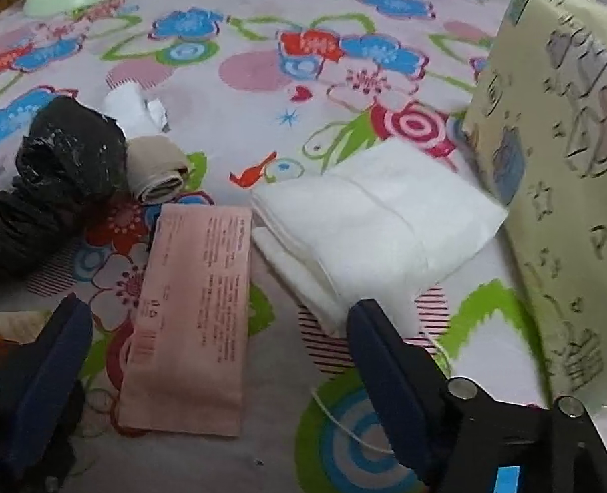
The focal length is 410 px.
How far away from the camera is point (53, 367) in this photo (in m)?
0.08

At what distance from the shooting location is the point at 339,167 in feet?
0.56

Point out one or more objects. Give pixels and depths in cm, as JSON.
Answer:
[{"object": "black crumpled bag roll", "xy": [35, 200], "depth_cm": 14.1}, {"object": "folded white cloth", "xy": [376, 227], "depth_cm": 13.7}, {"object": "beige roll", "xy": [159, 170], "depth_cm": 17.2}, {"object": "pink flat packet", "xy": [195, 314], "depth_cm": 13.6}, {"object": "small white wad", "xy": [132, 107], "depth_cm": 20.2}]

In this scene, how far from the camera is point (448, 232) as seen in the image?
14.3 centimetres

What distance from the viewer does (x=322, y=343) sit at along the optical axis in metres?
0.14

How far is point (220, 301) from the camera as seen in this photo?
0.14 m

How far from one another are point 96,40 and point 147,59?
0.09 metres

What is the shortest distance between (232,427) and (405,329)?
0.06m

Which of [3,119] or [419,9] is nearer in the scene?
[3,119]

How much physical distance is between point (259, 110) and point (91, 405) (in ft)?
0.59

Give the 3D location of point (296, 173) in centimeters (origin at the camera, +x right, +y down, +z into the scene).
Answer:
(-0.3, -3.5, 19.6)

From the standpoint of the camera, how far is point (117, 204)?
17.0 centimetres

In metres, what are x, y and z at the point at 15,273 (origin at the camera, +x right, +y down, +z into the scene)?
(-0.115, 0.014, 0.137)

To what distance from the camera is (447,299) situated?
156 millimetres

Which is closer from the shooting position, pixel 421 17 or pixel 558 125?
pixel 558 125

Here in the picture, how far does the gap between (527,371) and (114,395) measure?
15.0 cm

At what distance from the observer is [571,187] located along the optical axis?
0.12 m

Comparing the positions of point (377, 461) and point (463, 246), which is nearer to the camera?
point (377, 461)
